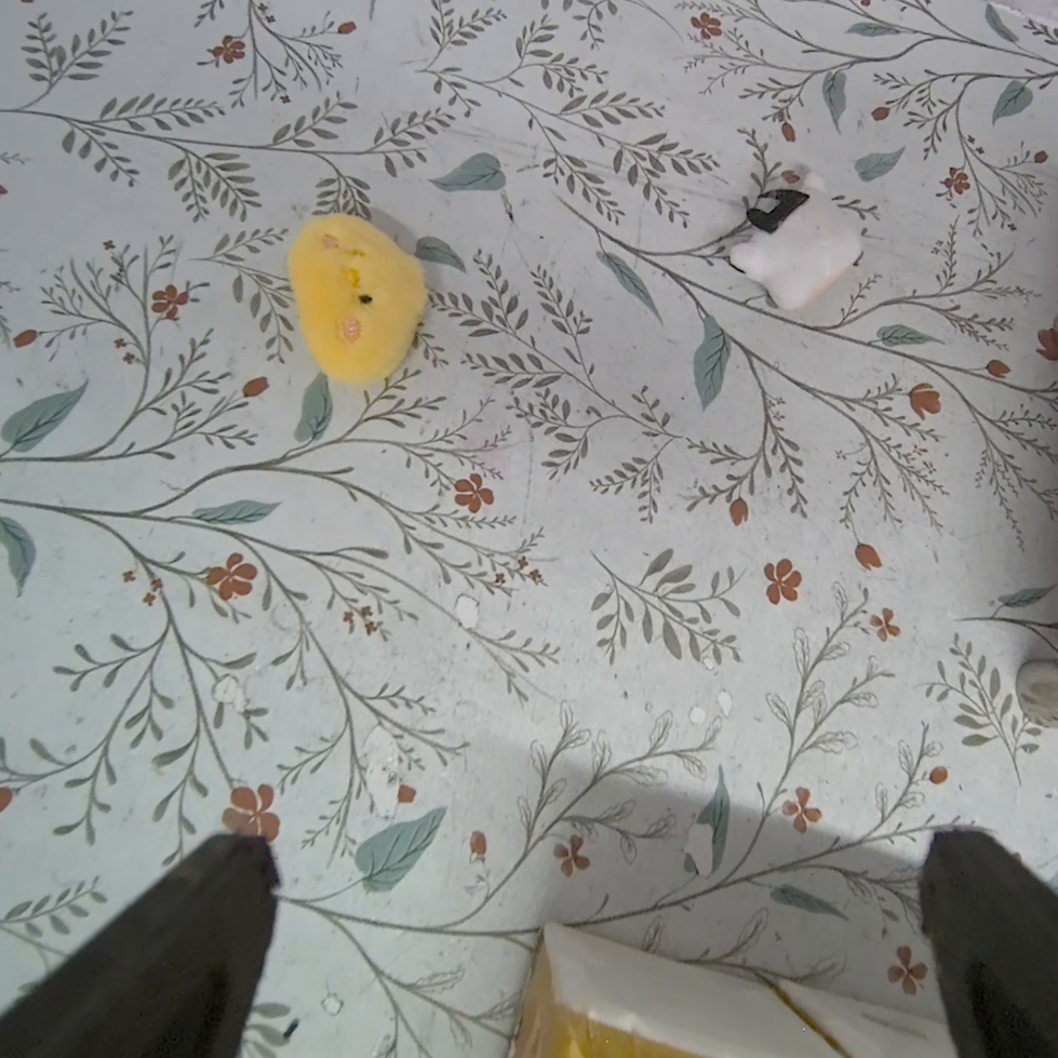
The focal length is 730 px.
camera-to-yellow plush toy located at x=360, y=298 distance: 10.4 inches
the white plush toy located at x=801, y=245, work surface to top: 1.0 inches
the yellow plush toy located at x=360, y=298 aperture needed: 1.8 inches
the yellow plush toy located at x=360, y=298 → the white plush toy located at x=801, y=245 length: 6.9 inches
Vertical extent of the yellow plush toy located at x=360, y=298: 1.1 inches
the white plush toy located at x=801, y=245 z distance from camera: 11.8 inches
